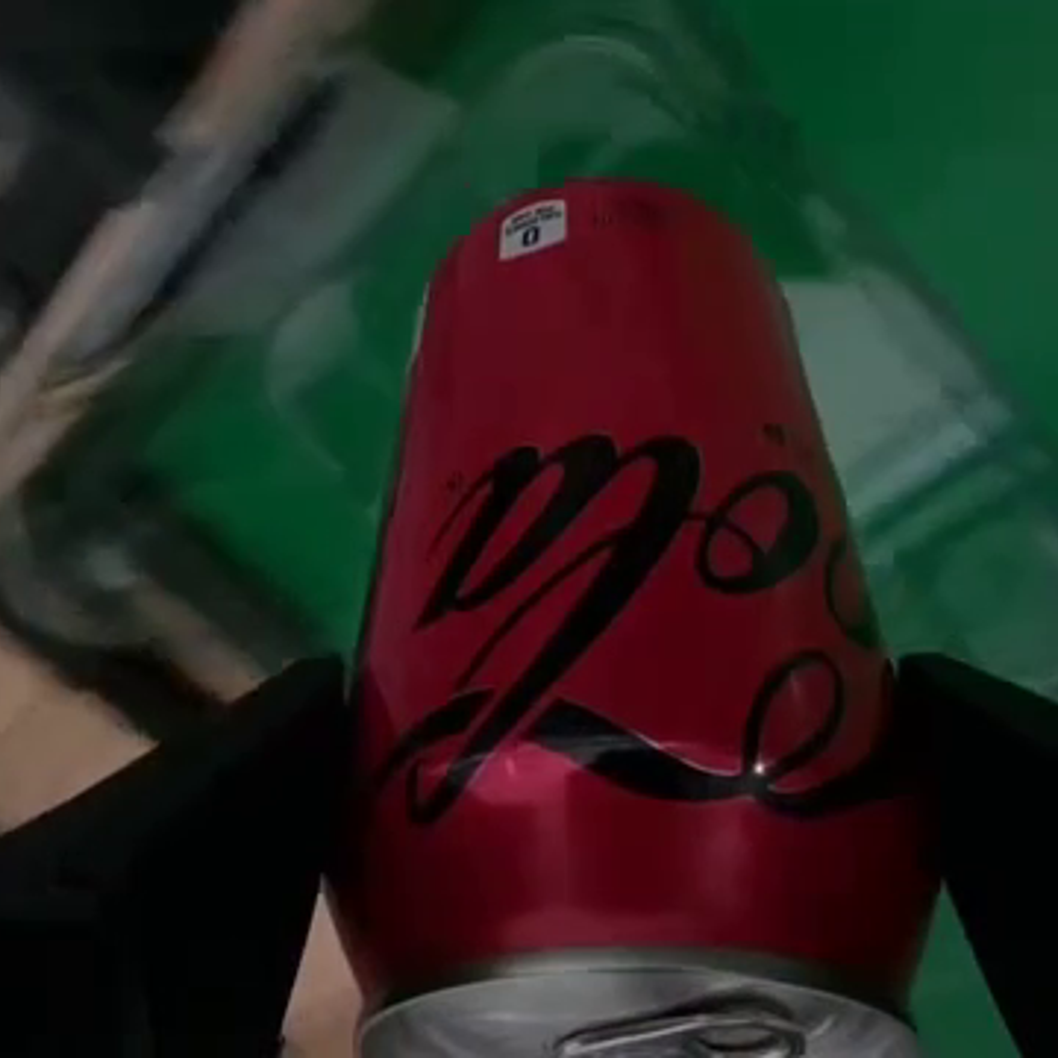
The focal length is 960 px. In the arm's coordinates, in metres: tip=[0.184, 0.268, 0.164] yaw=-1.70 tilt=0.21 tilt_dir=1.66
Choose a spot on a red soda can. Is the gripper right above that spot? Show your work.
Red soda can: at (603, 589)
Going straight down, the gripper lands at: (612, 704)
Error right in the image: about 0.000 m
Error up in the image: about 0.023 m
Image right, in the arm's axes = (cos(yaw), sin(yaw)) = (cos(-1.70), sin(-1.70)) = (-0.129, -0.992)
Image up, in the arm's axes = (-sin(yaw), cos(yaw)) = (0.992, -0.129)
Move = error right * image right + error up * image up = 0.000 * (-0.129, -0.992) + 0.023 * (0.992, -0.129) = (0.023, -0.003) m
Target = tip + move = (0.184, 0.268) + (0.023, -0.003) = (0.207, 0.265) m
Distance to move = sqrt(0.023^2 + (-0.003)^2) = 0.023 m
Lined up (within 0.02 m)? 0.023 >= 0.02, so no
